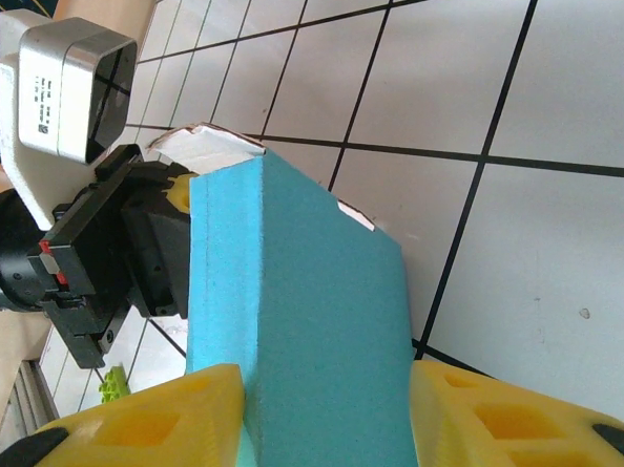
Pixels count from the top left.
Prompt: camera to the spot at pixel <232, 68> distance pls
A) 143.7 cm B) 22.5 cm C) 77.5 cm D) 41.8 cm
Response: D

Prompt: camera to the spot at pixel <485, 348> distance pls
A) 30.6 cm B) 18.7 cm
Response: B

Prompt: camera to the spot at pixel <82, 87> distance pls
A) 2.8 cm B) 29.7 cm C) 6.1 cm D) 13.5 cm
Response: D

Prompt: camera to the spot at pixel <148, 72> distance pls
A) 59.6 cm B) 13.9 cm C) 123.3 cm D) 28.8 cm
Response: A

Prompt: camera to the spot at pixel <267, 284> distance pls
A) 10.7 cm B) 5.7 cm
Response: A

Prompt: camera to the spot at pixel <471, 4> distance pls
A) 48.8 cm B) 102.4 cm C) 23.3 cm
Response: C

